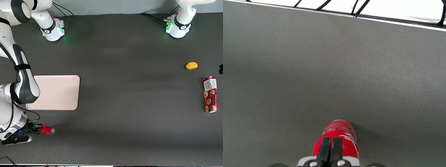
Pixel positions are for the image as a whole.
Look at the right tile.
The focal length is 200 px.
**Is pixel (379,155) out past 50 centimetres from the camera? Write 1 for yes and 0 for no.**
0

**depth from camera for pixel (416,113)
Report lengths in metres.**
0.327

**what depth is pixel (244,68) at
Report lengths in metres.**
0.345

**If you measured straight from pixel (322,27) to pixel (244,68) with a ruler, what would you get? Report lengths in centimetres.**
15.4

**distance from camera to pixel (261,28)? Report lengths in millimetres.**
353

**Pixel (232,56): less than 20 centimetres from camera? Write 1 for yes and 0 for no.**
0

